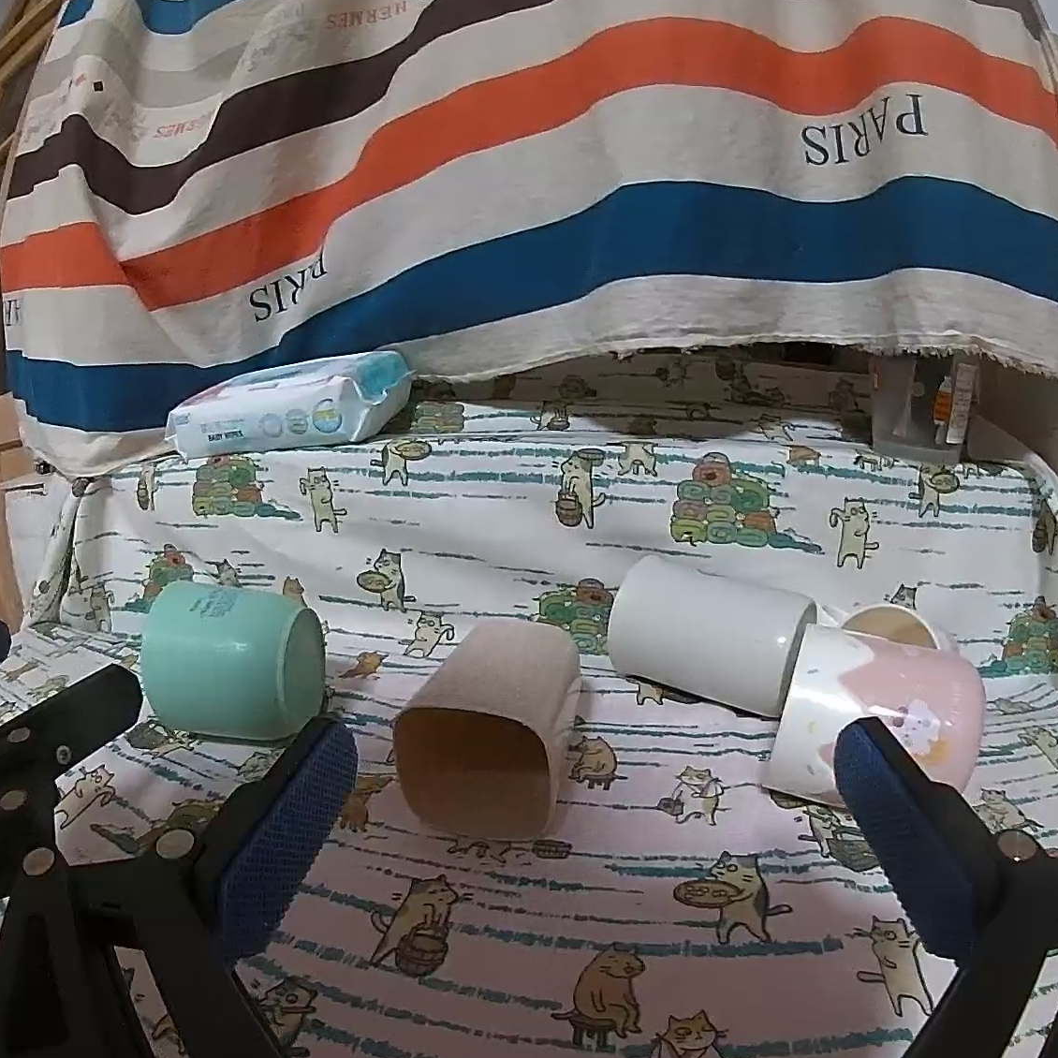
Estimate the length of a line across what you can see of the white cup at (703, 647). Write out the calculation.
True span ≈ 7.1 cm
Endpoints: (689, 692), (725, 578)
Span in the image = √((725 - 689)² + (692 - 578)²) = 120 px
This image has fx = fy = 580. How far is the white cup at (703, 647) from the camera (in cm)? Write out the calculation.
Depth = focal length × true span / span in the image = 580 × 7.1 / 120 = 34.3 cm
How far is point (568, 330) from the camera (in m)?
0.393
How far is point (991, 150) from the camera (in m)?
0.242
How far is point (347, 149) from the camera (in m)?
0.391
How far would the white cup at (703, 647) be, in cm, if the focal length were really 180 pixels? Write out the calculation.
Depth = focal length × true span / span in the image = 180 × 7.1 / 120 = 10.7 cm
